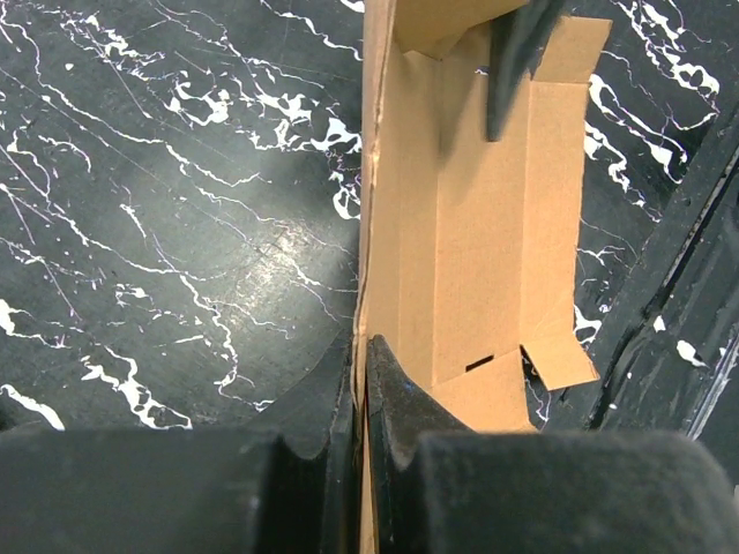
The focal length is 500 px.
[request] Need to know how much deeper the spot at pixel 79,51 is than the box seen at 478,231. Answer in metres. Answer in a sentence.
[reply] The range offset of the spot at pixel 79,51 beyond the box seen at 478,231 is 0.070 m.
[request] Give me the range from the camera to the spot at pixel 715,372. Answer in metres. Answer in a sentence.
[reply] The spot at pixel 715,372 sits 0.380 m from the camera.
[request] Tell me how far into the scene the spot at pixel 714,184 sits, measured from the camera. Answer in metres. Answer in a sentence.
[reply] Measured from the camera, the spot at pixel 714,184 is 0.400 m away.
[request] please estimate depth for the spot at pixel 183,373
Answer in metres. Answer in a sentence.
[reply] The spot at pixel 183,373 sits 0.323 m from the camera.
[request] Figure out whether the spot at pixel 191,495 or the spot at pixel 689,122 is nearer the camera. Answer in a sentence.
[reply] Comparing the spot at pixel 689,122 with the spot at pixel 191,495, the nearer to the camera is the spot at pixel 191,495.
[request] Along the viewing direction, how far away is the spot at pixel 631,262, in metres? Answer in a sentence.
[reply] The spot at pixel 631,262 lies at roughly 0.380 m from the camera.
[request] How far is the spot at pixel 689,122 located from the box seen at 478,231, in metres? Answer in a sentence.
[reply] The distance of the spot at pixel 689,122 from the box seen at 478,231 is about 0.262 m.
